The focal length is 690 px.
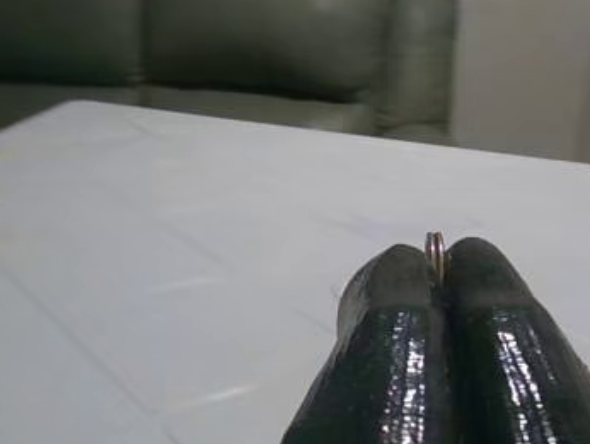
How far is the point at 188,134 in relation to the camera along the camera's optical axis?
34.07 inches

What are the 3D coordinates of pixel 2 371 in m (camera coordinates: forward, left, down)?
(0.346, 0.140, 0.072)

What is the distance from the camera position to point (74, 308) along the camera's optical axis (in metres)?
0.404

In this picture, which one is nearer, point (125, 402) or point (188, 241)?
point (125, 402)

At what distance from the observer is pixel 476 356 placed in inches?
2.69

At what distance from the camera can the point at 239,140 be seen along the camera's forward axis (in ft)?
2.793

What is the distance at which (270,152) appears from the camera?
0.824 metres

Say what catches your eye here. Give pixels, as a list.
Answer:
- small metal ring (433, 246)

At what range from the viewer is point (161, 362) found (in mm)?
356

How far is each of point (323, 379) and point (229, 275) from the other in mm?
384

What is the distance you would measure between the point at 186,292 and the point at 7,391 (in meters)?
0.121

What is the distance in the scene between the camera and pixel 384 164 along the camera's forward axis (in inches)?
31.73

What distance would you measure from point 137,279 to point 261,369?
0.124m

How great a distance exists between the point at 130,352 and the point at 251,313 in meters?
0.074

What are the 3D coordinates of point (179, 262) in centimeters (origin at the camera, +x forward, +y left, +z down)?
(46.6, 7.5, 2.6)

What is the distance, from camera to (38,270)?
44.7cm
